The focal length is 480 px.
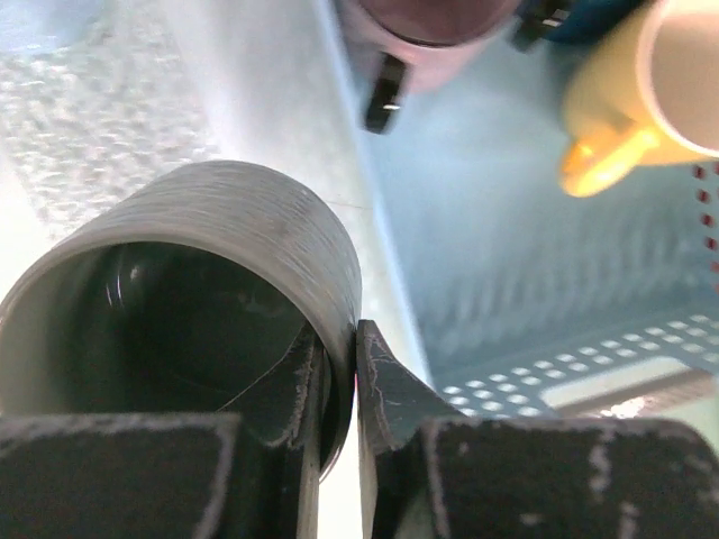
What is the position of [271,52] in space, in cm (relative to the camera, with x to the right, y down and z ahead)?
(-5.4, -13.3, 29.3)

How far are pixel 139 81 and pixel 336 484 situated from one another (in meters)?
0.29

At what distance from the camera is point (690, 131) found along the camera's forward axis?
0.23 m

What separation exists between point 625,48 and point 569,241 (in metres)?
0.13

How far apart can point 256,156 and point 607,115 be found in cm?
19.5

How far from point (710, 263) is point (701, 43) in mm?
140

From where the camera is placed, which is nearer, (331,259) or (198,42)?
(331,259)

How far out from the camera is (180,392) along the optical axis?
0.547 ft

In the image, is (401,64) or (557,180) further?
(557,180)

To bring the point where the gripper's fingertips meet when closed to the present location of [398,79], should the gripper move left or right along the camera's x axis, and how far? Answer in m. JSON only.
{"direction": "right", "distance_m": 0.022}

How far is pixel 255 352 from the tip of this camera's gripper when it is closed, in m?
0.04

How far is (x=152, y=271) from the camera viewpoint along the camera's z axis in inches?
6.52

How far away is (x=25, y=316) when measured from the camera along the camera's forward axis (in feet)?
0.39

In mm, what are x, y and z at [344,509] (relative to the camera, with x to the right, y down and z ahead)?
(-10, 163, 327)

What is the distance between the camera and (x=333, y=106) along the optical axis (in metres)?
0.30

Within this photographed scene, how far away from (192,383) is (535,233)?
233 mm

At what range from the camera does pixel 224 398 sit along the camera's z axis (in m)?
0.17

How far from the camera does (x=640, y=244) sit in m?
0.32

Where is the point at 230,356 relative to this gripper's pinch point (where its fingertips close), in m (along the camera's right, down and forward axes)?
(-0.042, 0.012, 0.023)

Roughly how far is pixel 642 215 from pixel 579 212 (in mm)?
43

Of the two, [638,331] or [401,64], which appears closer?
[401,64]

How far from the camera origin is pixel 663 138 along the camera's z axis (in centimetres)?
21.4

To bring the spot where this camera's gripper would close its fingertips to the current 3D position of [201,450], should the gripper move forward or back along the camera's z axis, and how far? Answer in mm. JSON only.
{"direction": "back", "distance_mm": 116}

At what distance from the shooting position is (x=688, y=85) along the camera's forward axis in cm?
23.9

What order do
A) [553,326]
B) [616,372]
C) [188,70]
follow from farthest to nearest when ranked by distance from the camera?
[553,326] > [188,70] > [616,372]

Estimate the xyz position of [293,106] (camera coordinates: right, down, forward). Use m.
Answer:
(-0.041, -0.101, 0.297)

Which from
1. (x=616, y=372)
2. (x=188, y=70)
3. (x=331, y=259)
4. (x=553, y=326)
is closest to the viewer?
(x=331, y=259)
